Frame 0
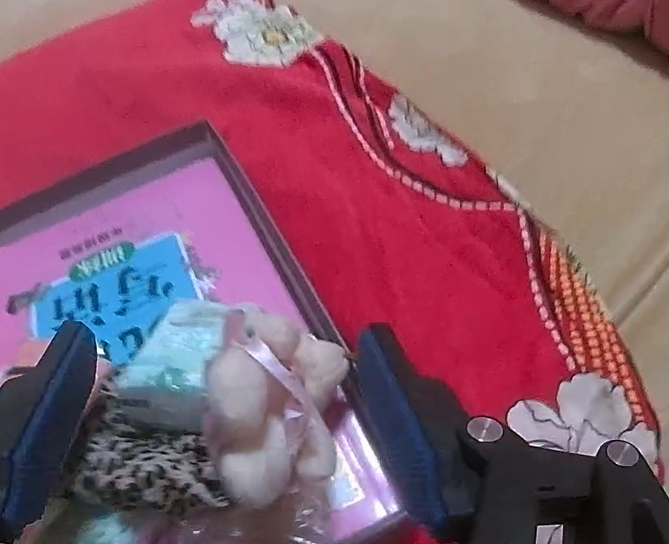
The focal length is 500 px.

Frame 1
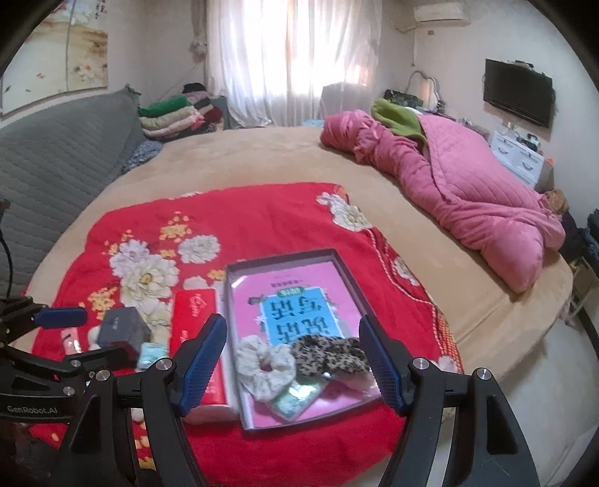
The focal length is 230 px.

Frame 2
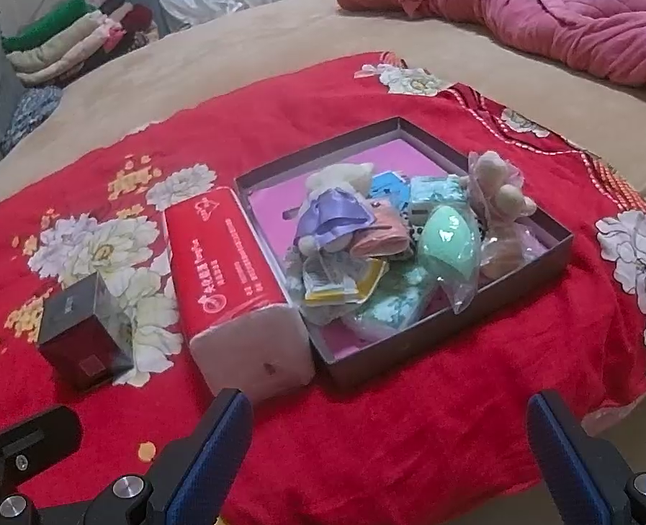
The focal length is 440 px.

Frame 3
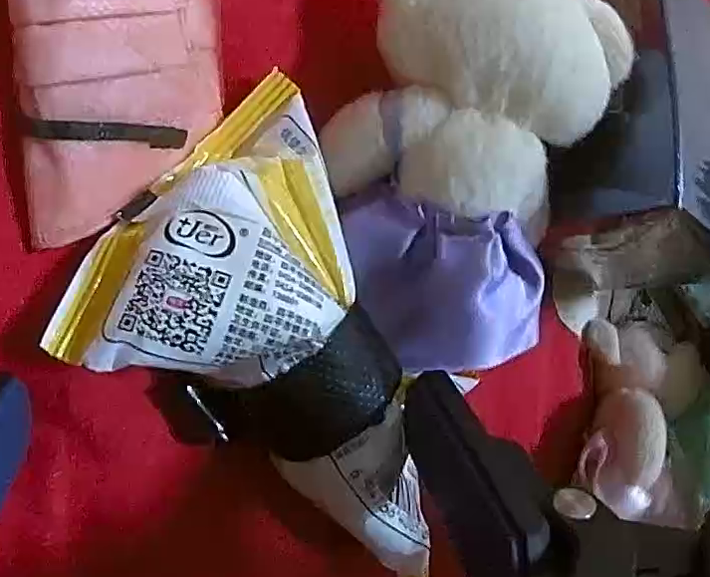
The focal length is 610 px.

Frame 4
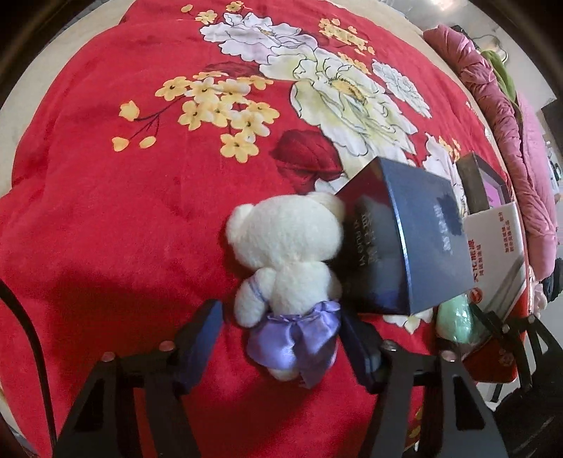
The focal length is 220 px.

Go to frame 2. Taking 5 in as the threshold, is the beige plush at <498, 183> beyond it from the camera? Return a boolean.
True
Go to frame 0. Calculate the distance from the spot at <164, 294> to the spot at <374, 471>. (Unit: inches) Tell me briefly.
Approximately 6.6 in.
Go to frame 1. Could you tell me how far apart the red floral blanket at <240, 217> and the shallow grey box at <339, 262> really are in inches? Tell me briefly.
roughly 12.1 in
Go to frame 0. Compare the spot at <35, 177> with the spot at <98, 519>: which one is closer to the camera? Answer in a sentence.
Pretty sure it's the spot at <98, 519>.
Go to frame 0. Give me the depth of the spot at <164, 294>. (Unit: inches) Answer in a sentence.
I'd say 11.6 in.
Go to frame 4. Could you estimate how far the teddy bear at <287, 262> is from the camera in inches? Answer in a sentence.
I'd say 3.8 in.
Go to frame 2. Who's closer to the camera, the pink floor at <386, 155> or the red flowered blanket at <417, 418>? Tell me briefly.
The red flowered blanket, I think.
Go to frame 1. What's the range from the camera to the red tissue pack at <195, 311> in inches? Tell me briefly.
11.4 in.
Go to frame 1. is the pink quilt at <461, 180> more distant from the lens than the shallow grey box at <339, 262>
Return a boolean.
True
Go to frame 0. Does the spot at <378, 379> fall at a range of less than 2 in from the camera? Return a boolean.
False
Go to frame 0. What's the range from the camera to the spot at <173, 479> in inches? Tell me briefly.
Estimated at 6.8 in.
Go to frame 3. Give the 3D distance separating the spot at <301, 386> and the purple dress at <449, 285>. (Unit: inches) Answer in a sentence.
I'd say 1.5 in.
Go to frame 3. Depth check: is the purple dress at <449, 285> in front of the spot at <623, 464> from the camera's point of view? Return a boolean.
True
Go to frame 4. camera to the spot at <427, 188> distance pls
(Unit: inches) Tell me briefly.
Roughly 3.7 in from the viewpoint.
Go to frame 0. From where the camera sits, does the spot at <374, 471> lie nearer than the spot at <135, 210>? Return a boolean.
True
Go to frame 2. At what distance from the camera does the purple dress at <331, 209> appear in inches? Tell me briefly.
About 12.7 in.
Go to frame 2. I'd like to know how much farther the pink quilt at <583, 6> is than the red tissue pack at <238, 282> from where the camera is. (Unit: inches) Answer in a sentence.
The pink quilt at <583, 6> is farther by 12.9 in.
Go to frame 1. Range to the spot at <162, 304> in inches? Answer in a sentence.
The spot at <162, 304> sits about 15.4 in away.
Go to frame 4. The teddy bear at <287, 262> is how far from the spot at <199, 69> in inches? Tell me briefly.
Around 7.0 in, point to point.
